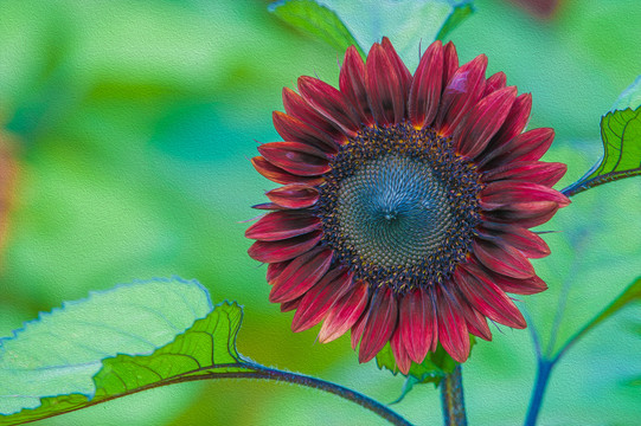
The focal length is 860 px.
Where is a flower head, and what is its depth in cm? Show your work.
Pixel: (405, 204)
Opposite edges: (353, 346), (455, 50)
Apparent size = sqrt((455 - 353)^2 + (346 - 50)^2) = 313 px
True size ≈ 13.3 cm
Distance = focal length * true size / apparent size = 860 * 13.3 / 313 = 36.5 cm
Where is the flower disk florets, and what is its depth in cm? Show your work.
Pixel: (399, 206)
Opposite edges: (380, 127), (418, 286)
Apparent size = sqrt((418 - 380)^2 + (286 - 127)^2) = 163 px
True size ≈ 7.0 cm
Distance = focal length * true size / apparent size = 860 * 7.0 / 163 = 36.9 cm
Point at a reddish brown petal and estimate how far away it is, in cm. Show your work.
Pixel: (518, 194)
Opposite edges: (480, 195), (566, 197)
Apparent size = sqrt((566 - 480)^2 + (197 - 195)^2) = 86 px
True size ≈ 3.5 cm
Distance = focal length * true size / apparent size = 860 * 3.5 / 86 = 35.0 cm
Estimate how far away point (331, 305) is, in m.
0.38
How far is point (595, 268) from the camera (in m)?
0.45
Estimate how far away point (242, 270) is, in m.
0.45
